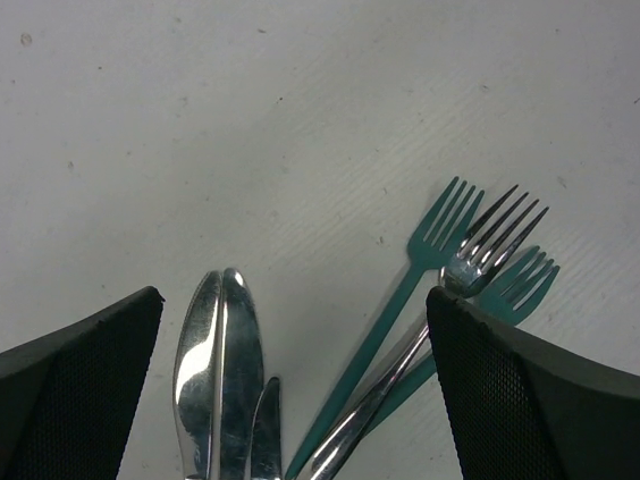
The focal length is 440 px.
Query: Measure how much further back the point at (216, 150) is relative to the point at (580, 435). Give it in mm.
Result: 179mm
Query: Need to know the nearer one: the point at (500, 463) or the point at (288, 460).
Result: The point at (500, 463)
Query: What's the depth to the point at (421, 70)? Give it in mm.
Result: 247mm
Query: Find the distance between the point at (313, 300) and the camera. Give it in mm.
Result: 237mm
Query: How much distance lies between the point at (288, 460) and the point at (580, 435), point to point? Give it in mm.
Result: 191mm
